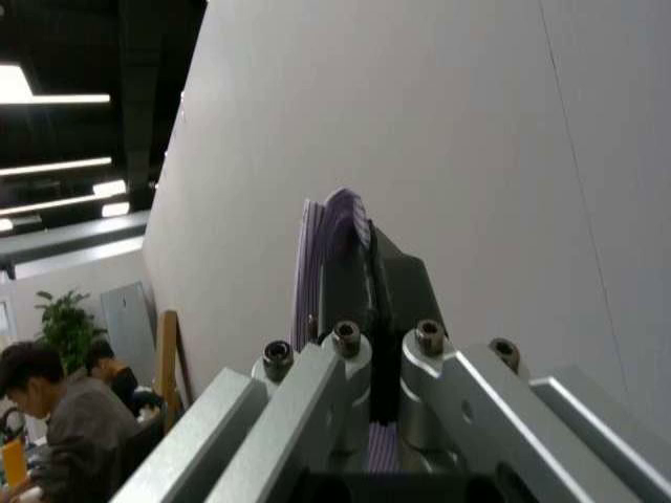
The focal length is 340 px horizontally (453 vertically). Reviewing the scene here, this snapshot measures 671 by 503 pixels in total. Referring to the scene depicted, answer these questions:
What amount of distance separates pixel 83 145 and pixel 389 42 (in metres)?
5.251

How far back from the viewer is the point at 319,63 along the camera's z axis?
96.2 centimetres

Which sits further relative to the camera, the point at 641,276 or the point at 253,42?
the point at 253,42

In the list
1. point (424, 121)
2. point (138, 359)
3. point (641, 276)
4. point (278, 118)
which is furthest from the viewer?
point (138, 359)

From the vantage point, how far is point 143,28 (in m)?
3.337

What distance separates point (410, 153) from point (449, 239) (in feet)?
0.555

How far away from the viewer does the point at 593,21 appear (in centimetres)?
47.0

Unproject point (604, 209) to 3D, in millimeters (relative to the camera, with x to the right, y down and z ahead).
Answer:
(394, -49, 487)

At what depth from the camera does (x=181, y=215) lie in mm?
2473

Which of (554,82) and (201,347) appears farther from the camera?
(201,347)

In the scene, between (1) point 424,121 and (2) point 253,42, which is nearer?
(1) point 424,121

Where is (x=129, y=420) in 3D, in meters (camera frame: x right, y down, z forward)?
(-0.924, 0.569, 1.531)

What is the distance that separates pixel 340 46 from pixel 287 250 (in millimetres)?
585

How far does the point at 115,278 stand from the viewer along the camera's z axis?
4.244 meters

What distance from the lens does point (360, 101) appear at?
2.810 feet

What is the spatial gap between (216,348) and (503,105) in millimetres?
2122

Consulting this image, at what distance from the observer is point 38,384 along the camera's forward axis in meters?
1.360

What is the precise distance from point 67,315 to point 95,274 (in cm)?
50.6

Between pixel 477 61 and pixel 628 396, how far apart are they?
1.533ft

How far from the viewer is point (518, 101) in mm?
563

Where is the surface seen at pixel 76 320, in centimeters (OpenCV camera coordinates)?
(-292.5, 56.5, 383.2)

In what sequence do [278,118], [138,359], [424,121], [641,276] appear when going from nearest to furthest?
[641,276], [424,121], [278,118], [138,359]

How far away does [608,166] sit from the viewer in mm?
478
